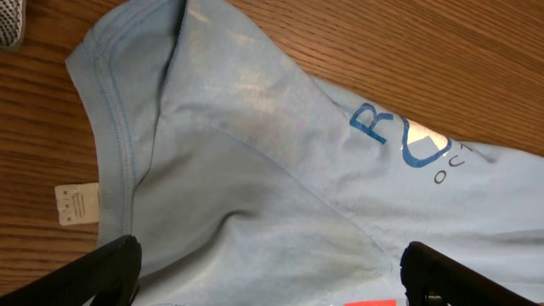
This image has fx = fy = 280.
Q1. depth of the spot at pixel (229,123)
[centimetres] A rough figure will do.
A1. ~19 cm

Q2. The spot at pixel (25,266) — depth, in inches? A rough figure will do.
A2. ~7 in

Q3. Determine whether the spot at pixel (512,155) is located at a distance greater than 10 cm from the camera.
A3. yes

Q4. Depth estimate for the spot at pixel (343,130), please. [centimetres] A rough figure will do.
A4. ~22 cm

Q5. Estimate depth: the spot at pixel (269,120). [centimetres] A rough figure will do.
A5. ~20 cm

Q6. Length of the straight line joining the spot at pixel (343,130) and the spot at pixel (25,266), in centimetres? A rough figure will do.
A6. ~24 cm

